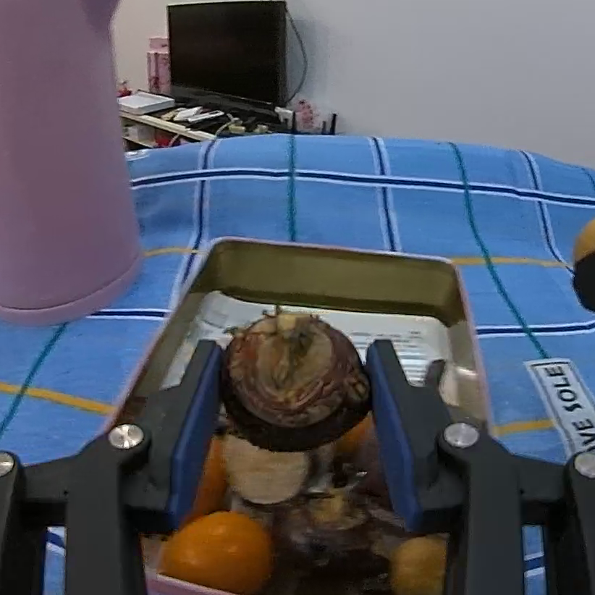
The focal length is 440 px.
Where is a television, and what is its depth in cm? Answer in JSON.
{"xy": [227, 53], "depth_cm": 179.7}
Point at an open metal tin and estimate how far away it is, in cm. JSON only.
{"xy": [328, 263], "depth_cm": 26.5}
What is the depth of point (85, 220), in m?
0.25
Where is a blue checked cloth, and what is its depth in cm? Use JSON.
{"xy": [559, 208], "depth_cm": 36.6}
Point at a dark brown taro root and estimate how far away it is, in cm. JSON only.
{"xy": [296, 386], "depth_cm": 10.2}
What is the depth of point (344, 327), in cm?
26.3
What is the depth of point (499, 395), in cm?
21.9
